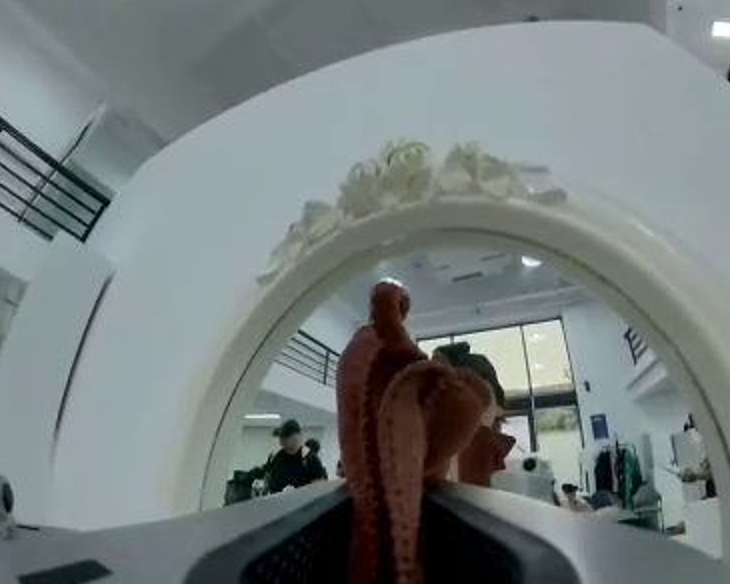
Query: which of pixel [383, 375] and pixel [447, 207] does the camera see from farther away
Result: pixel [447, 207]
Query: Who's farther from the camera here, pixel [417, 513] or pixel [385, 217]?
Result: pixel [385, 217]
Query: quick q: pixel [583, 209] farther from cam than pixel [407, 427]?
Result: yes
